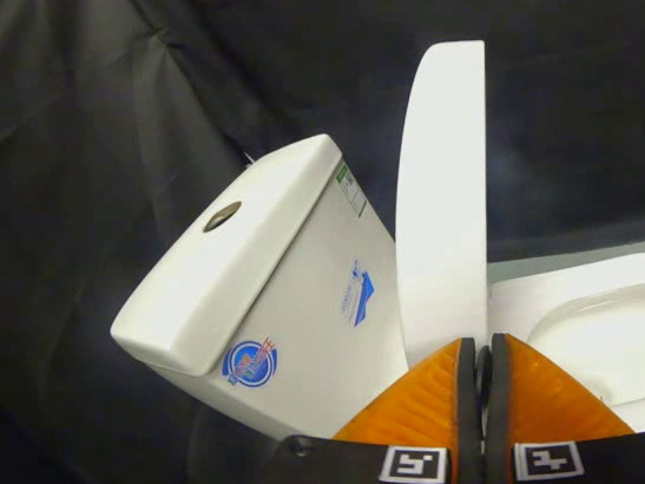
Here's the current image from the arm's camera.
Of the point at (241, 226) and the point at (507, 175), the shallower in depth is the point at (241, 226).
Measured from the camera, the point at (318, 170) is 0.464 m away.
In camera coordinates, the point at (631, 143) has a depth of 0.726 m.
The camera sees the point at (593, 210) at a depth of 0.936 m.
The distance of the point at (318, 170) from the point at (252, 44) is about 0.699 m.
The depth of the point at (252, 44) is 0.917 m.
